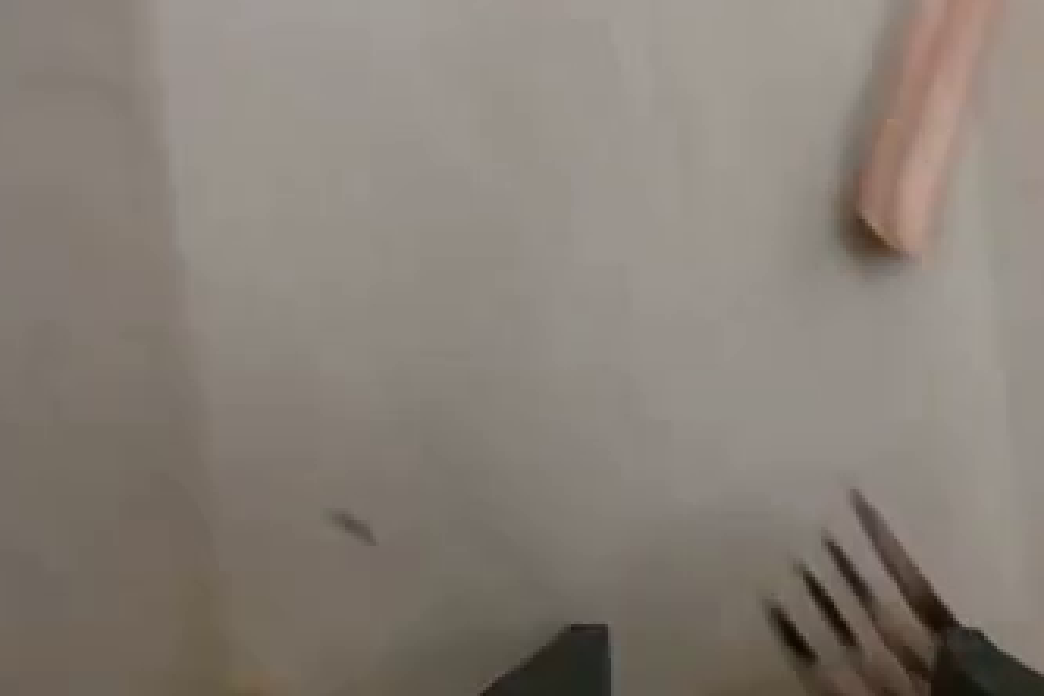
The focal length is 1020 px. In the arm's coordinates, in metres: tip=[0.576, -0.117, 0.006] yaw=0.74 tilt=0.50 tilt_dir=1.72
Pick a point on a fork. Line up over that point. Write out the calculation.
Fork: at (854, 647)
Where the gripper would land: (755, 656)
Offset right in the picture ≈ 0.013 m
Offset up in the picture ≈ 0.001 m
Picture right, in the arm's axes = (cos(yaw), sin(yaw)) = (cos(0.74), sin(0.74)) = (0.738, 0.674)
Picture up, in the arm's axes = (-sin(yaw), cos(yaw)) = (-0.674, 0.738)
Move = offset right × picture right + offset up × picture up = 0.013 × (0.738, 0.674) + 0.001 × (-0.674, 0.738) = (0.009, 0.010) m
Target = tip + move = (0.576, -0.117) + (0.009, 0.010) = (0.585, -0.107) m
Length of the move = √(0.009² + 0.010²) = 0.013 m
Lined up before the move (within 0.02 m)? 0.013 < 0.02, so yes
